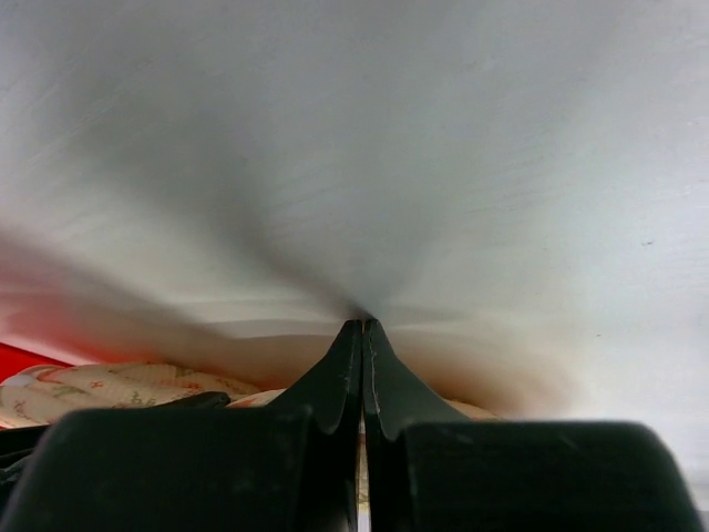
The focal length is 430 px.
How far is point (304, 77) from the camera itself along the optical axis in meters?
0.061

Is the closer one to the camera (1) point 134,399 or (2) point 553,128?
(2) point 553,128

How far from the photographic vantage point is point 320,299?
5.40 inches

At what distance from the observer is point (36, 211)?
115mm

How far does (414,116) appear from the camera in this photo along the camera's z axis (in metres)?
0.064

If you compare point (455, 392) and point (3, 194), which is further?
point (455, 392)

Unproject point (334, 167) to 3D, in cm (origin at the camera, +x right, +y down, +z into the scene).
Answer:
(-0.5, -1.8, 7.8)

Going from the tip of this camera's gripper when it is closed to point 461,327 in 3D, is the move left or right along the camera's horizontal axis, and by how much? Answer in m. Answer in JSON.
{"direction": "right", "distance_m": 0.031}

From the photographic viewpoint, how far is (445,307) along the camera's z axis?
0.126m

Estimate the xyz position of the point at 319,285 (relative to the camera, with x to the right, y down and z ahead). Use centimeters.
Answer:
(-1.2, 0.5, 12.7)

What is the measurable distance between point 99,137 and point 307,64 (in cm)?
4.8

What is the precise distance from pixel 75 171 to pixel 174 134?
0.110ft

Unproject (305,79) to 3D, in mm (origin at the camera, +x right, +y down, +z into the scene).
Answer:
(-8, -27, 61)

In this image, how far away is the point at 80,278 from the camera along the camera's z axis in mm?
161

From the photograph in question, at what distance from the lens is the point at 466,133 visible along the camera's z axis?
6.5 centimetres

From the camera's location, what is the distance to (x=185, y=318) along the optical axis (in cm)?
17.9

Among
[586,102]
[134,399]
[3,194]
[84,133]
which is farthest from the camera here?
[134,399]

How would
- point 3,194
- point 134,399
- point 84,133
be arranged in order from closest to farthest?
point 84,133, point 3,194, point 134,399

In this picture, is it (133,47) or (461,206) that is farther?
(461,206)

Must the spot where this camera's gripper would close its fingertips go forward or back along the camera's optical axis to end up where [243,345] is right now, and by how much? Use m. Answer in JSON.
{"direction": "forward", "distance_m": 0.047}

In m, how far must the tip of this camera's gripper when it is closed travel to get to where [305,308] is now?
0.020

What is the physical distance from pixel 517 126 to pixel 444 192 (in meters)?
0.019

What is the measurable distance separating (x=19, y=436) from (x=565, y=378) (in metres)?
0.204

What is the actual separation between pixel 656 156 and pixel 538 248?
3.1cm

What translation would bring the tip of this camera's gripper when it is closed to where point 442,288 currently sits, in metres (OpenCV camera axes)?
(0.021, -0.013, -0.035)

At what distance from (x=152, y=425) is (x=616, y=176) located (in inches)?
2.82

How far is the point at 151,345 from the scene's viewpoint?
0.232 m
